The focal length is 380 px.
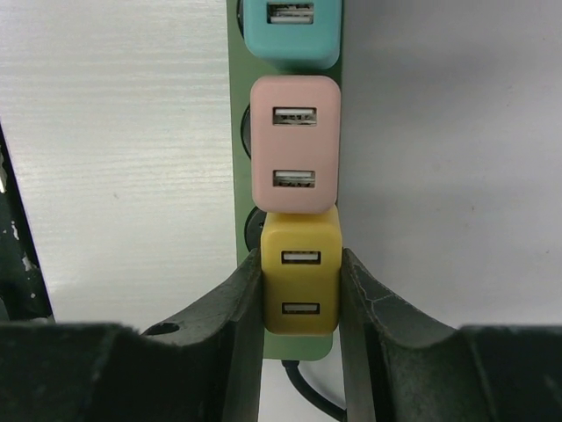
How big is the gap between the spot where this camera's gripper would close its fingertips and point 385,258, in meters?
0.070

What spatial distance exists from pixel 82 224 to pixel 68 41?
0.091m

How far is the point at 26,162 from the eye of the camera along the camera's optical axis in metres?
0.203

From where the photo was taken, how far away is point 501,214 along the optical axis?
18.7 cm

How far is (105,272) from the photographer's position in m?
0.218

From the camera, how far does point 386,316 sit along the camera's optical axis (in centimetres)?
8.0

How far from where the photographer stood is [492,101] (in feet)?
0.563

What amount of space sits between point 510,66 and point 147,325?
234 mm

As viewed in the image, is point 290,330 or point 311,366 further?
point 311,366

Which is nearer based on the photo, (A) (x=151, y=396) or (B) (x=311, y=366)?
(A) (x=151, y=396)

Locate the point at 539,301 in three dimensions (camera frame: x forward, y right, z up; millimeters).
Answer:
(199, 143, -50)

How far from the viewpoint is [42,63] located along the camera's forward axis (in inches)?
7.38

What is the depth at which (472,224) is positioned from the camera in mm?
190

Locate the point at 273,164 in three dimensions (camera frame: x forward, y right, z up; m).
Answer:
(0.111, -0.002, 0.013)

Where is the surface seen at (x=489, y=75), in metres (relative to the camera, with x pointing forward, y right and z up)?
(0.168, 0.097, 0.063)

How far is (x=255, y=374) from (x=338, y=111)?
0.073 m

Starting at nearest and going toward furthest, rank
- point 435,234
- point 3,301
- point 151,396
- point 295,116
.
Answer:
point 151,396 < point 295,116 < point 435,234 < point 3,301

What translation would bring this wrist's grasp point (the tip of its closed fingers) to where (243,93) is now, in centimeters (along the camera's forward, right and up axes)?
(0.1, -2.3, 6.3)

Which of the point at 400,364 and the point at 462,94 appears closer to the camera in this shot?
the point at 400,364

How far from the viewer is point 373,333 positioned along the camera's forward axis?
69 mm

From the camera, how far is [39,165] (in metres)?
0.203

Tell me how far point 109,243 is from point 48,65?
0.304 ft

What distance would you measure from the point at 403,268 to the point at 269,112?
0.130 meters

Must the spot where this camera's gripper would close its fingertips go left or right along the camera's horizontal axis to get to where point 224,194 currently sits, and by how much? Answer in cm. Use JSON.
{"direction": "left", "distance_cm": 3.7}

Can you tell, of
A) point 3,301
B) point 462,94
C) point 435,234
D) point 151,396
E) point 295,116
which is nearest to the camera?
point 151,396

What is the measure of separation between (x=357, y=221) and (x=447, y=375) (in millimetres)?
161

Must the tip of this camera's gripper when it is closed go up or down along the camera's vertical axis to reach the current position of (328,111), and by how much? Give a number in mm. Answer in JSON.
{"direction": "up", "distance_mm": 45}
